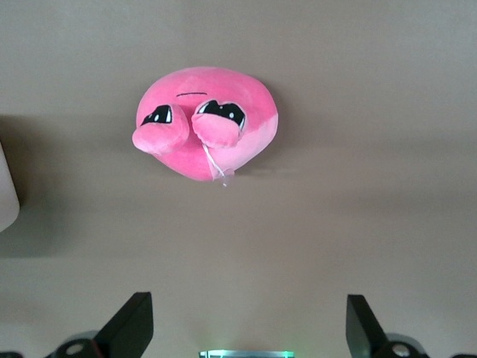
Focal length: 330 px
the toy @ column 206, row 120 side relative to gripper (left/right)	left
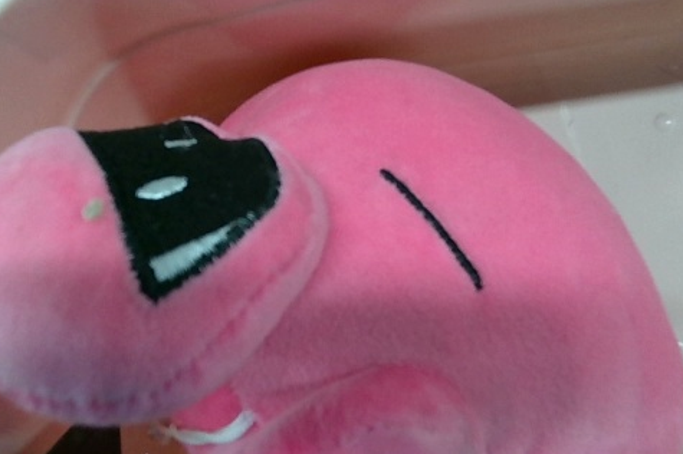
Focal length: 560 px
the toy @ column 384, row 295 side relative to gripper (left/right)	right
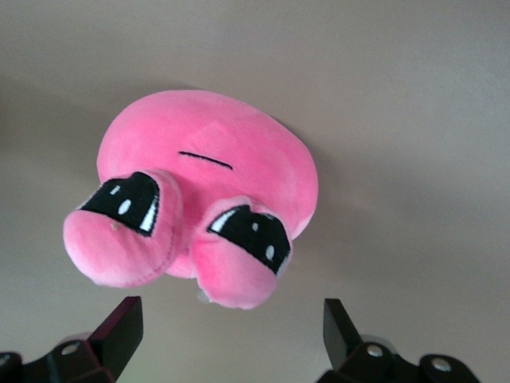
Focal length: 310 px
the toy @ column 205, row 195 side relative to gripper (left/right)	left
